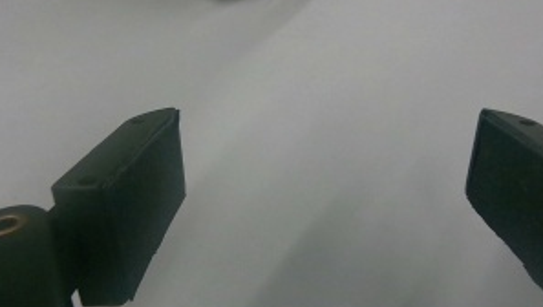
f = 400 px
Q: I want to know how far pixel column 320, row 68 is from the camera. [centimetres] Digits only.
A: 17.2
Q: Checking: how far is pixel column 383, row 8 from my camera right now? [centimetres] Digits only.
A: 18.7
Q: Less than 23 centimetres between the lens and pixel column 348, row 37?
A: Yes.
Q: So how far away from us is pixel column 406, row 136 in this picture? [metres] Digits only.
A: 0.145
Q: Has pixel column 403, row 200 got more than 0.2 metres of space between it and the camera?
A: No.
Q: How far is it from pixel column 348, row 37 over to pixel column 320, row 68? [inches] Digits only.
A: 0.9
